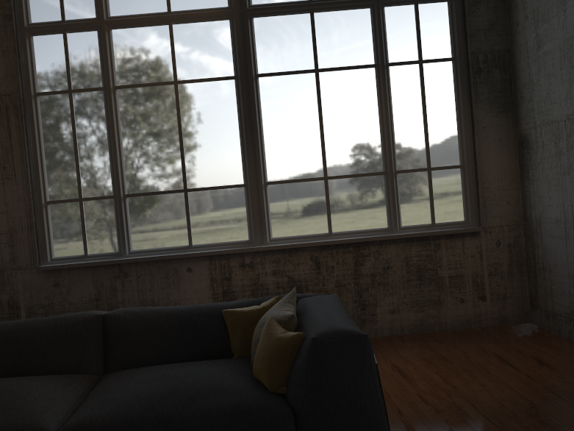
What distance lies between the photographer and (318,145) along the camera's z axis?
20.7 ft

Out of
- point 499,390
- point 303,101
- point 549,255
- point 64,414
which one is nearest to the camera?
point 64,414

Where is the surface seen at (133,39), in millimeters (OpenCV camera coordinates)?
(-1466, -1680, 6164)

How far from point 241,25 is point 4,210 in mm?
2862

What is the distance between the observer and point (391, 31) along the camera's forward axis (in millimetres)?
6328

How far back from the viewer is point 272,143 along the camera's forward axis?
6280mm

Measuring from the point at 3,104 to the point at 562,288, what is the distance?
17.5 ft

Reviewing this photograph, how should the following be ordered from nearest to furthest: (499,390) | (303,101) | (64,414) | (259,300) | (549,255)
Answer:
(64,414), (259,300), (499,390), (549,255), (303,101)

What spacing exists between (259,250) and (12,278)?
2371mm

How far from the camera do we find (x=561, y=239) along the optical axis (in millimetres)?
5668

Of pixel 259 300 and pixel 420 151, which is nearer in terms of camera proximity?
pixel 259 300

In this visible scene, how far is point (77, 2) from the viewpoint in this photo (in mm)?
6120

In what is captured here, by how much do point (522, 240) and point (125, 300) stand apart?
3860mm

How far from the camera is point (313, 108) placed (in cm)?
630

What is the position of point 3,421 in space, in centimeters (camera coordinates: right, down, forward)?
(-130, 94, 292)

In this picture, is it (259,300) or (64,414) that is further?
(259,300)

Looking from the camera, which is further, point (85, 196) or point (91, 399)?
point (85, 196)

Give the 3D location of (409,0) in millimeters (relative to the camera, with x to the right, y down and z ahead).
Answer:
(1165, -2059, 6309)

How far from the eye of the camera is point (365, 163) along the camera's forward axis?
6.35 metres

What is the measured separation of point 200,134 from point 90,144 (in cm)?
105

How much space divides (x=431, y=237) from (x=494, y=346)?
1.21 metres

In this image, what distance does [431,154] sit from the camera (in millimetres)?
6386

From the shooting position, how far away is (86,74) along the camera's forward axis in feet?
20.2
